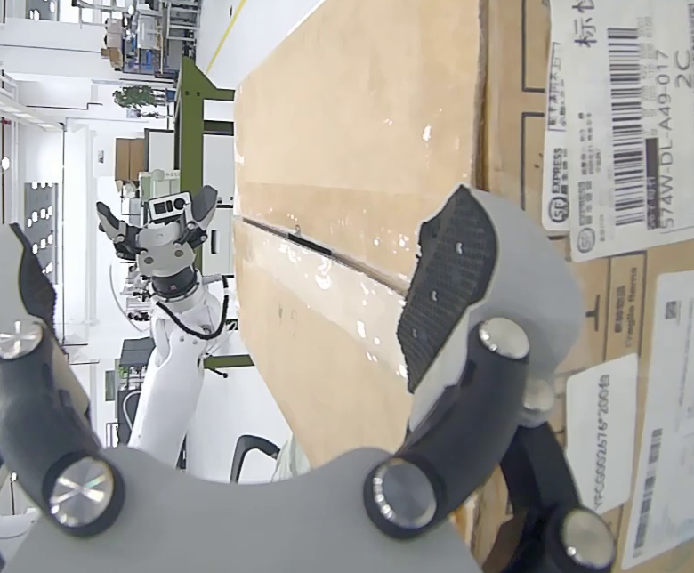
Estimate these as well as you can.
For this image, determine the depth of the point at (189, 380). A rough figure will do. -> ~22 inches
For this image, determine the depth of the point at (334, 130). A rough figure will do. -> ~7 inches
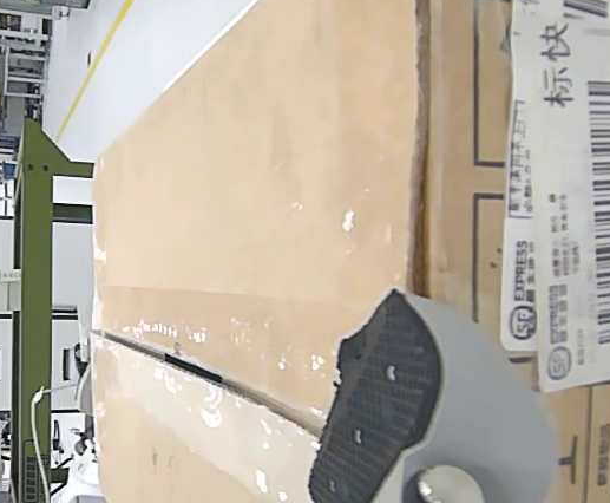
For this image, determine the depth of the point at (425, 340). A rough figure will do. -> ~4 inches
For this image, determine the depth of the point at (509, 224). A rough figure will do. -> ~5 inches
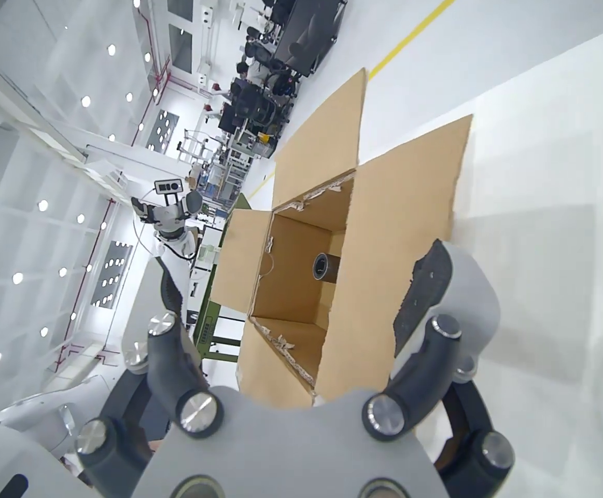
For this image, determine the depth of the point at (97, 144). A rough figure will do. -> ~178 inches
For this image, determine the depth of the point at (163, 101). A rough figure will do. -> ~230 inches
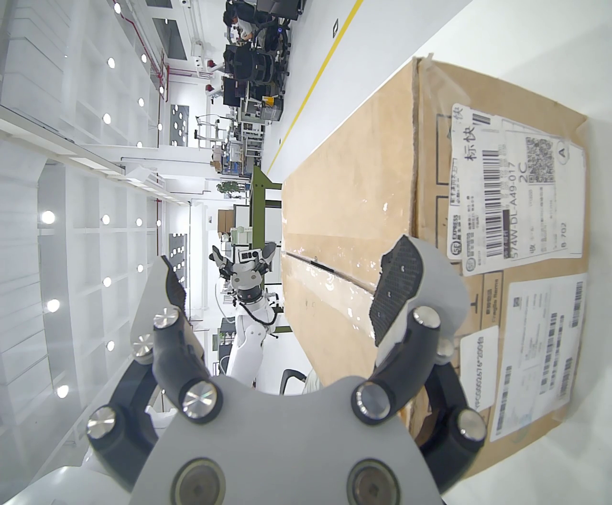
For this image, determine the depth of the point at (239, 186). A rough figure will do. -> ~212 inches
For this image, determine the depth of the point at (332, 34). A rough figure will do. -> ~76 inches
